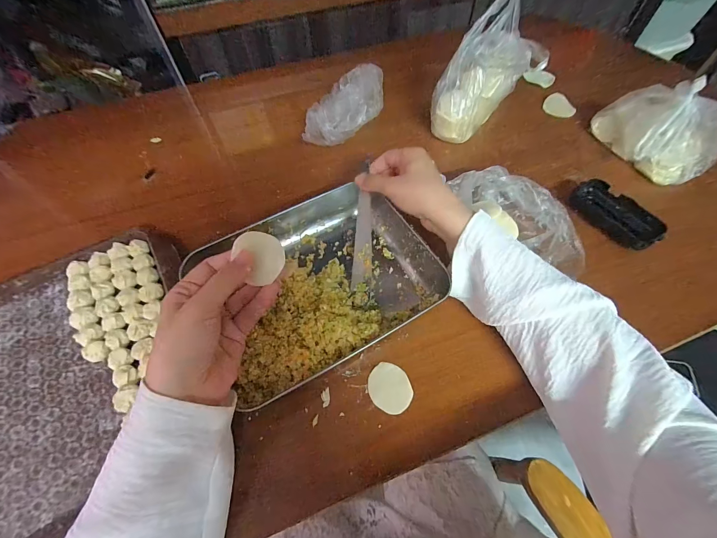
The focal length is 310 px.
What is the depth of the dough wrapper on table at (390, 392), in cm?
31.8
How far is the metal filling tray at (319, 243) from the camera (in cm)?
36.1
